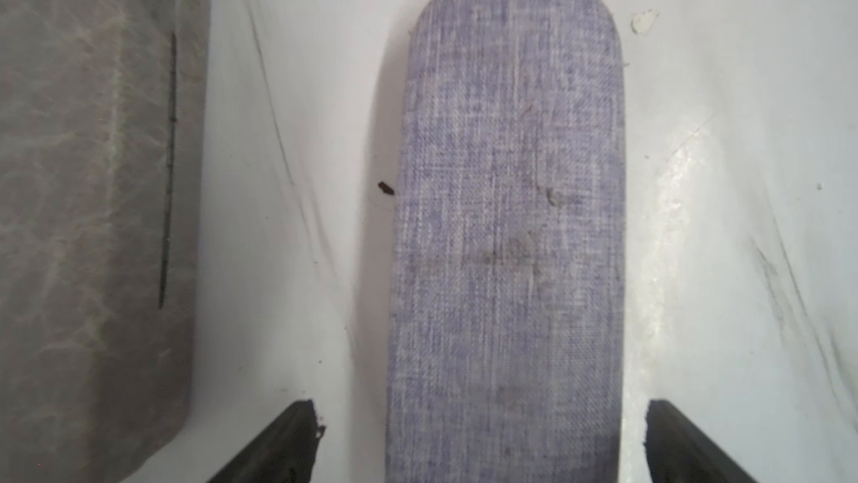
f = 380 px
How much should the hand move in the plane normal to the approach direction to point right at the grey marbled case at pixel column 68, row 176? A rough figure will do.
To center the grey marbled case at pixel column 68, row 176 on the tool axis, the gripper moves 10 centimeters left and 5 centimeters up.
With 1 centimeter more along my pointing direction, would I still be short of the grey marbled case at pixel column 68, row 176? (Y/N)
Y.
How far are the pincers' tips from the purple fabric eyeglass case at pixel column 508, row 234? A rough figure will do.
The Euclidean distance from the gripper fingertips to the purple fabric eyeglass case at pixel column 508, row 234 is 5 centimeters.
